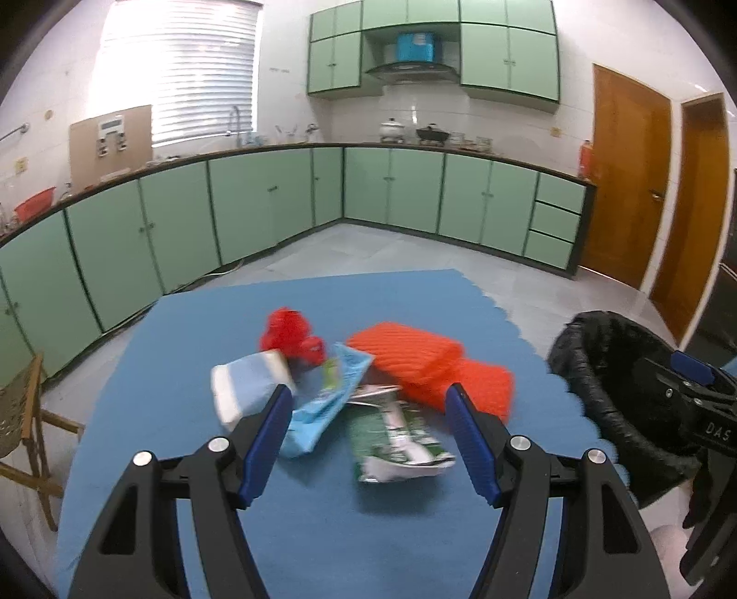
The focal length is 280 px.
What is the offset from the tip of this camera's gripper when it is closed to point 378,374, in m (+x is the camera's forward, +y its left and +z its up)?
(0.133, -0.010, -0.023)

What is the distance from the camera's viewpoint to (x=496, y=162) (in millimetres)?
1639

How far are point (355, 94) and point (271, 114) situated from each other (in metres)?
0.86

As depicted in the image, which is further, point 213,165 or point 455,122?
point 455,122

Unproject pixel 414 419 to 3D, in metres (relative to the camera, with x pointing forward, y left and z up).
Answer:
(0.240, -0.041, -0.096)

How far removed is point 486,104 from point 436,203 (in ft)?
3.64

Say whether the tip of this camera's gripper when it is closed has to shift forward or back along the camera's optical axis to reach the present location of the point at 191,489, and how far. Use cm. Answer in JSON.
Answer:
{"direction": "back", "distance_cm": 8.0}

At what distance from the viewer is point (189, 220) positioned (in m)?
1.26

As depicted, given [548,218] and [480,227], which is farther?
[480,227]

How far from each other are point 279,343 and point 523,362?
0.28 meters

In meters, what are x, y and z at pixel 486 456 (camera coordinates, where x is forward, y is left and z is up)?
(0.070, -0.034, -0.042)

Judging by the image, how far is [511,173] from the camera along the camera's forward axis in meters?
1.62

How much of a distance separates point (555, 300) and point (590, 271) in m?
0.99

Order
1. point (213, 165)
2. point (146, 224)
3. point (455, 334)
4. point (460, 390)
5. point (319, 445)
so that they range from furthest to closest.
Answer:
point (213, 165)
point (146, 224)
point (455, 334)
point (319, 445)
point (460, 390)

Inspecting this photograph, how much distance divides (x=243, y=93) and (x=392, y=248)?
1.80 meters

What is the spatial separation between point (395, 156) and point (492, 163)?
2.509ft

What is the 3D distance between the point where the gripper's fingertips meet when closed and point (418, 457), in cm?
8.7

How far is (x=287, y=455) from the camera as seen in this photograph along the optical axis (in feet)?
0.63

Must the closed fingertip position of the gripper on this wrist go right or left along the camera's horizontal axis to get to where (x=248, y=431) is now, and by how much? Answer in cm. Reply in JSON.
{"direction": "left", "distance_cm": 3.9}

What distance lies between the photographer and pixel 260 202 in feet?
5.42

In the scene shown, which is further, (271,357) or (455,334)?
(455,334)

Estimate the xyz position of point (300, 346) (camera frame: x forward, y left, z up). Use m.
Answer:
(0.274, 0.068, -0.033)

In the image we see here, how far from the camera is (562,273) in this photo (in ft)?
5.71

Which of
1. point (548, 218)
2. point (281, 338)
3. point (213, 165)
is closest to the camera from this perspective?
point (281, 338)

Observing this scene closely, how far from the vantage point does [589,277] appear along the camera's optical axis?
5.929 ft

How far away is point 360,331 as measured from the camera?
1.056ft

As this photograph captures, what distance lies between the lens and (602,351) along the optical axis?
0.37 meters
